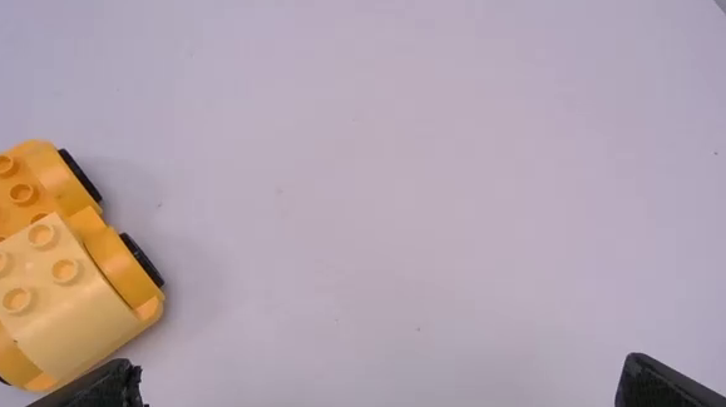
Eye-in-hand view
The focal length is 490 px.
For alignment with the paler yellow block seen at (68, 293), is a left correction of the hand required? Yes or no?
yes
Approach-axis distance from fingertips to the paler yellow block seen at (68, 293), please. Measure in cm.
6.6 centimeters
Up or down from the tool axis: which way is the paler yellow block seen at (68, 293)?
down
